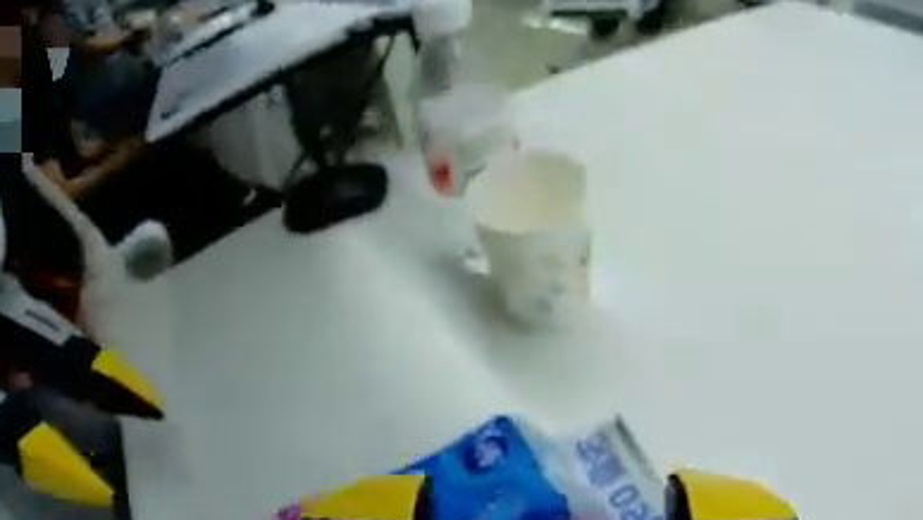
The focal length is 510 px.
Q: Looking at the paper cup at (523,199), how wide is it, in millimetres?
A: 54 millimetres
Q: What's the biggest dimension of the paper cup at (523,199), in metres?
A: 0.097 metres
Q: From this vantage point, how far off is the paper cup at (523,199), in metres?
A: 0.260 metres
